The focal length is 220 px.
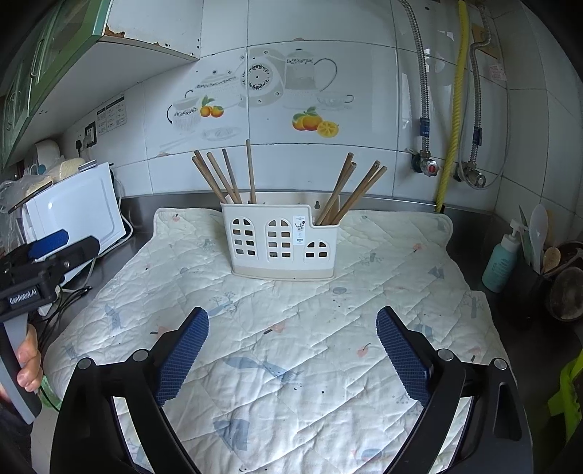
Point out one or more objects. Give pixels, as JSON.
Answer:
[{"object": "teal pump bottle", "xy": [501, 261]}]

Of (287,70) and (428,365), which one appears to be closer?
(428,365)

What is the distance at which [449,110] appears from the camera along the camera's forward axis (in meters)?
0.338

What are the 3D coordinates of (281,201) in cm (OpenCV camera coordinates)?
(-1.7, -8.3, 39.5)

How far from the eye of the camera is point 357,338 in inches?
11.15

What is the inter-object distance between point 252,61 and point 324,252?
0.446 meters

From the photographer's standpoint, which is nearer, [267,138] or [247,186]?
[267,138]

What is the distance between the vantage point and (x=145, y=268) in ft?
1.410

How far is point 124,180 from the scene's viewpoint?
56.8 centimetres

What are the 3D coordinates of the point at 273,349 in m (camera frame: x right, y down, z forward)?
(-0.023, 0.133, 0.274)

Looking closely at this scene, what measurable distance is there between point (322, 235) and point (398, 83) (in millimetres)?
376

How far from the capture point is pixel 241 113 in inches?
17.08

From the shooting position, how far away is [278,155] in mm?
475

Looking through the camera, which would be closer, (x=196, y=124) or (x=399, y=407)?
(x=399, y=407)

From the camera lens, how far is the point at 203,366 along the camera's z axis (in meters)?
0.247

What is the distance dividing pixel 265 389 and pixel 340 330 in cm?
13.5

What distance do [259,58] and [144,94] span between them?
0.347m

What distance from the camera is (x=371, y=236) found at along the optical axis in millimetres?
488
